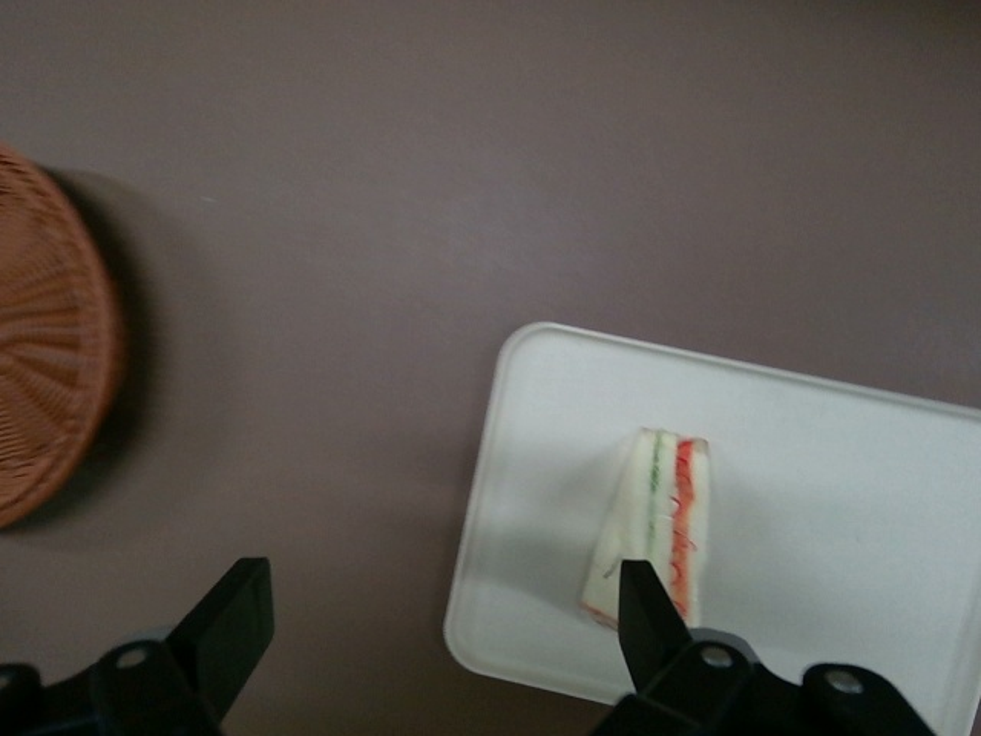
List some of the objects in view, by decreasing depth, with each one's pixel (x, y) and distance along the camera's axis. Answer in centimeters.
- brown wicker basket: [60, 321]; 44.1 cm
- white tray: [846, 519]; 41.6 cm
- sandwich: [656, 514]; 37.9 cm

